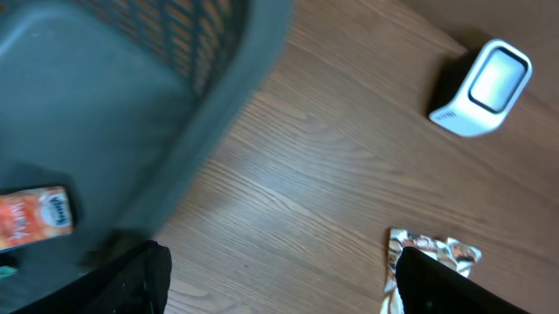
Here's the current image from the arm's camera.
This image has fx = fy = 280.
Depth check: is pixel (x=197, y=251) in front of pixel (x=458, y=253) from the camera's point of view? Write 1 for yes and 0 for no.
1
Is the camera more than 300 mm away from pixel (x=399, y=78)? Write 1 for yes and 0 for no.
1
how far away is pixel (x=505, y=200) from the camera in this shot
Tell me briefly.
Around 502 mm.
Please tell me the depth of pixel (x=403, y=124) as seen from the camera. Tell me briefly.
Maybe 461 mm.
So how far is pixel (x=197, y=251) from pixel (x=458, y=253)? Answer in a sentence.
My estimate is 399 mm.
Camera-to-pixel (x=451, y=203) range? Tell me briefly.
Roughly 475 mm from the viewpoint.
how far is it pixel (x=512, y=244) to pixel (x=451, y=203)
Tell me briefly.
Just about 151 mm.
